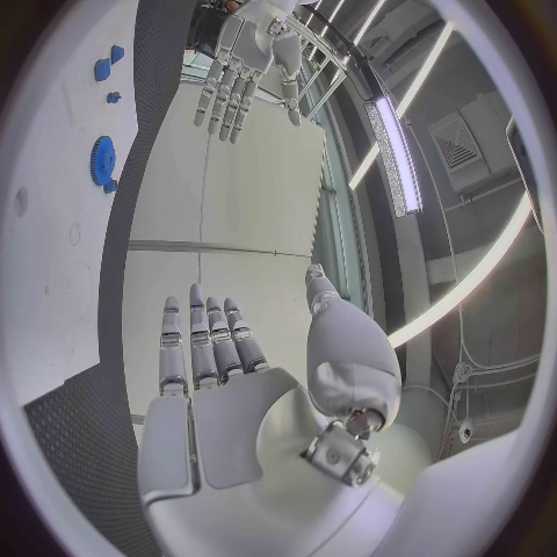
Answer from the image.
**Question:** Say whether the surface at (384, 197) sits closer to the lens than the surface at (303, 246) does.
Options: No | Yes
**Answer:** No

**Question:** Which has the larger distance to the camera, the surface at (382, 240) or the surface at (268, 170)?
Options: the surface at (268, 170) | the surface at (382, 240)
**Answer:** the surface at (382, 240)

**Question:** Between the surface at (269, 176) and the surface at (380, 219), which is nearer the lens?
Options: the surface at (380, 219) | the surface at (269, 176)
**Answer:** the surface at (269, 176)

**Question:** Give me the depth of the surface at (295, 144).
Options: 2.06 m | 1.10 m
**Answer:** 1.10 m

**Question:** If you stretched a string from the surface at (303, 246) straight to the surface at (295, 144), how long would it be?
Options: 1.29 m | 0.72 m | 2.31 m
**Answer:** 0.72 m

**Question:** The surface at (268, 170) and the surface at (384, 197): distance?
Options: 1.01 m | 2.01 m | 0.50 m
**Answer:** 2.01 m

